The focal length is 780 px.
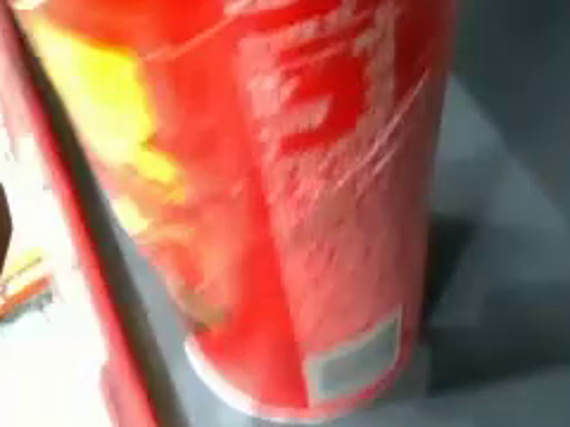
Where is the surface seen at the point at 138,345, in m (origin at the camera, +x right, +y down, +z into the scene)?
(-0.044, 0.040, 0.234)

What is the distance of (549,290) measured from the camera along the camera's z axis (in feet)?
0.749

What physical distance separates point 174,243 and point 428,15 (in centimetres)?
6.4

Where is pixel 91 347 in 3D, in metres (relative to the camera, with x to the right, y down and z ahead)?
(-0.059, 0.042, 0.237)

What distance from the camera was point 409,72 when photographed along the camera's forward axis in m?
0.120

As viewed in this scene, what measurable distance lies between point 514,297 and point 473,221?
0.092 ft

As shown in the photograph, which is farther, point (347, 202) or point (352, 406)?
point (352, 406)

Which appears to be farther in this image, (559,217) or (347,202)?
(559,217)

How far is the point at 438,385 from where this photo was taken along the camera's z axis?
217mm

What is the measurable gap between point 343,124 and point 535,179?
0.479ft

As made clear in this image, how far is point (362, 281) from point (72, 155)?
15.1cm

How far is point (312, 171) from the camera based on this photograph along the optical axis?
0.128m

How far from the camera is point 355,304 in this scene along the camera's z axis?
0.548 feet

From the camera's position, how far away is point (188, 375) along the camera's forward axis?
0.741 feet

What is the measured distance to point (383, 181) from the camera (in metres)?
0.139

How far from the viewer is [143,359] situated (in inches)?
9.12

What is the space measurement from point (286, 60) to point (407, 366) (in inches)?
5.32

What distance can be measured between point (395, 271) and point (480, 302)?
0.071m

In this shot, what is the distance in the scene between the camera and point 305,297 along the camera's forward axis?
160mm

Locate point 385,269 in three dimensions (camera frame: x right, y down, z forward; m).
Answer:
(0.022, 0.012, 0.164)
